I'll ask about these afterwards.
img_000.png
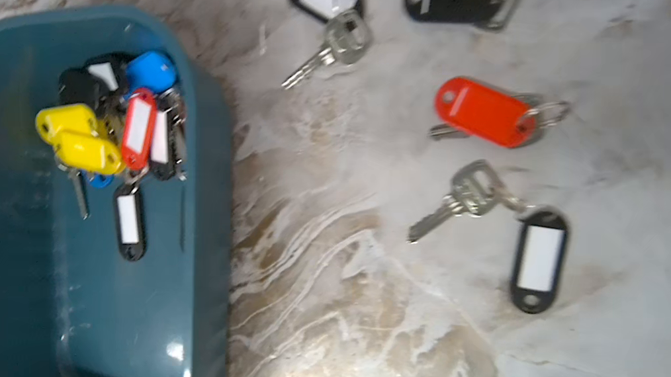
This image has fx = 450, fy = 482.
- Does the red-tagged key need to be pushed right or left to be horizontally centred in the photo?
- right
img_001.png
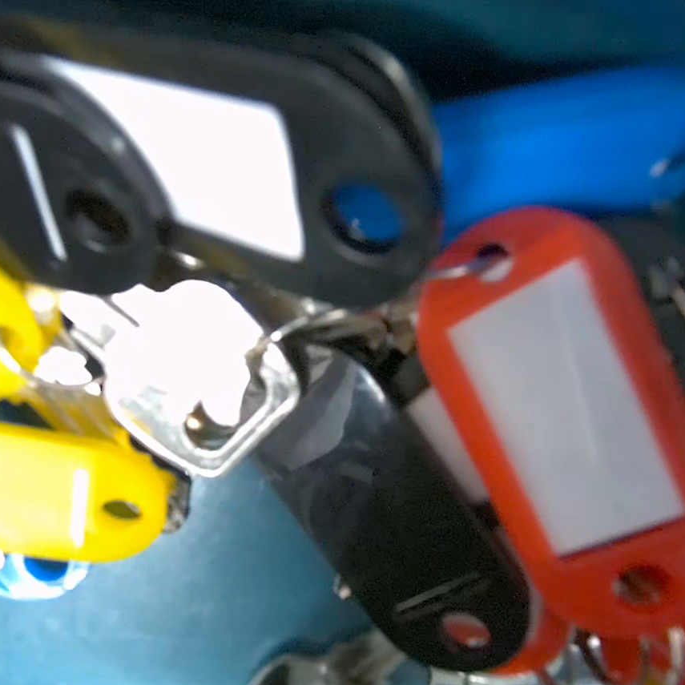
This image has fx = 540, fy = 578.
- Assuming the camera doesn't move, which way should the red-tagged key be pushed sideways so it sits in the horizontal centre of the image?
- left
